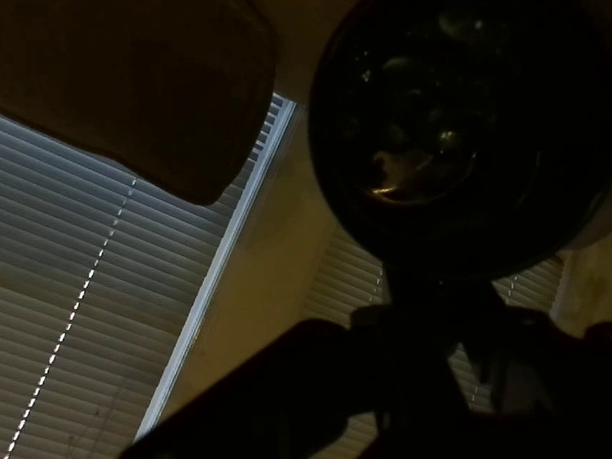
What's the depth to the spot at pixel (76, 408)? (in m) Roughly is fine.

Around 0.90 meters

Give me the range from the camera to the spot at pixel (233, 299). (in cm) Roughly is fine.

Around 96 centimeters

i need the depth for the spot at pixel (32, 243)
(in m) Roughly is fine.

Around 0.91 meters

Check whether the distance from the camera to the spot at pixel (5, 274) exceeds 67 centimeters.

Yes

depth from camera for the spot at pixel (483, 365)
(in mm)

Around 134 millimeters

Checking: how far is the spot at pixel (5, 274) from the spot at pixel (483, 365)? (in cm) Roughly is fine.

Around 94 centimeters

